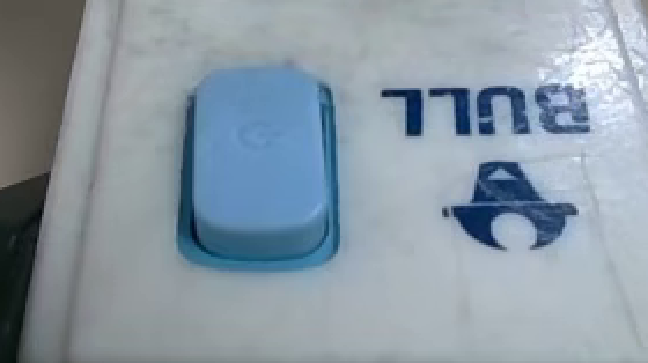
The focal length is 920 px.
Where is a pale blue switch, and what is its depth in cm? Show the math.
Pixel: (258, 176)
Endpoints: (193, 164), (327, 164)
Size in pixels = 327 - 193 = 134 px
Real size ≈ 1.1 cm
Distance = focal length × real size / size in pixels = 920 × 1.1 / 134 = 7.6 cm
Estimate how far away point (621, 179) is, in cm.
7.7
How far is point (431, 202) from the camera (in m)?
0.076
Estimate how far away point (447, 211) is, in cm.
7.6
